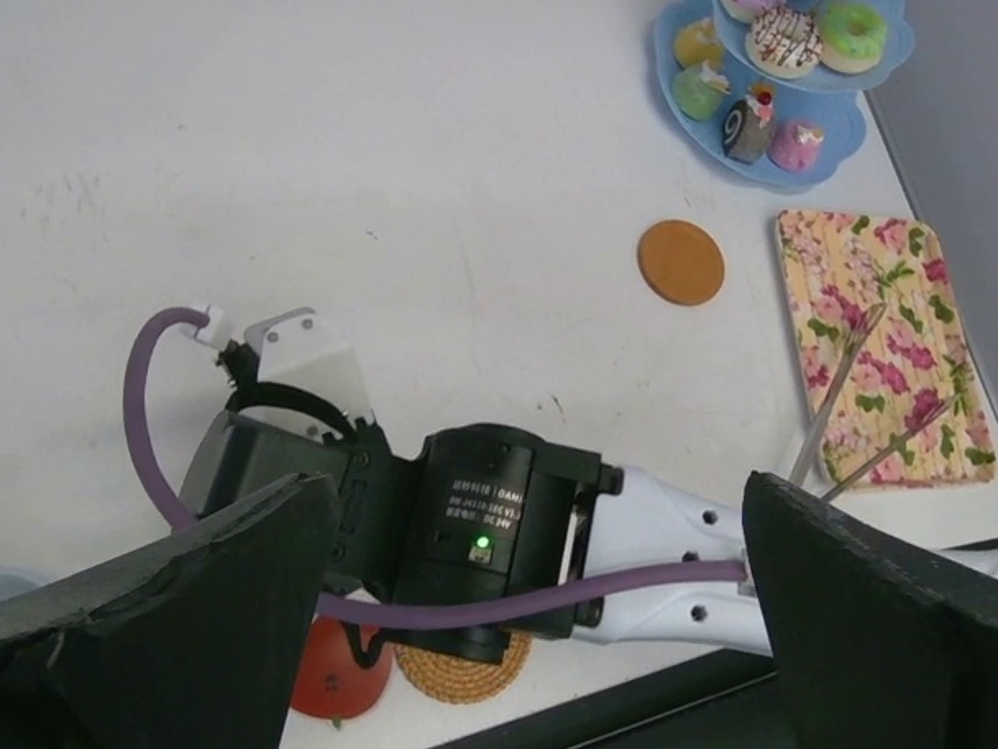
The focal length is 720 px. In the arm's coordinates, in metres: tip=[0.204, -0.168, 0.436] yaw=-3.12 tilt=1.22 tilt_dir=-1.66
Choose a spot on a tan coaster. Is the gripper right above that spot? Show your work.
Tan coaster: pixel (457, 680)
Spot straight below the gripper: (438, 555)
Offset right in the image ≈ 0.066 m
Offset up in the image ≈ -0.056 m
Image right, in the arm's axes = (cos(yaw), sin(yaw)) = (cos(-3.12), sin(-3.12)) = (-1.000, -0.022)
Image up, in the arm's axes = (-sin(yaw), cos(yaw)) = (0.022, -1.000)
Move = offset right × image right + offset up × image up = 0.066 × (-1.000, -0.022) + (-0.056) × (0.022, -1.000) = (-0.067, 0.055) m
New position = tip + move = (0.204, -0.168) + (-0.067, 0.055) = (0.137, -0.113) m
Length of the move = √((-0.067)² + 0.055²) = 0.087 m
Lined up (within 0.02 m)? 0.087 ≥ 0.02, so no
